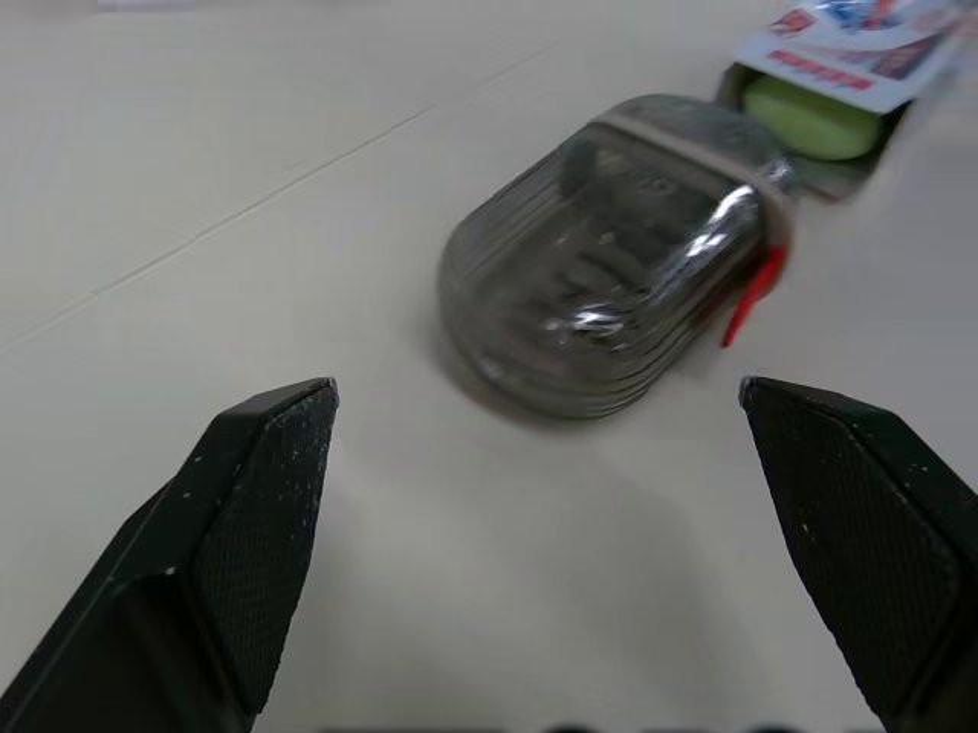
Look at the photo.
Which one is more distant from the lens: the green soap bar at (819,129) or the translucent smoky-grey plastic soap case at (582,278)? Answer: It would be the green soap bar.
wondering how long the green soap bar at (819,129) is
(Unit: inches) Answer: My estimate is 1.9 in.
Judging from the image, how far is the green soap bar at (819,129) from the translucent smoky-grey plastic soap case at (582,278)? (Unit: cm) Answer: It's about 14.1 cm.
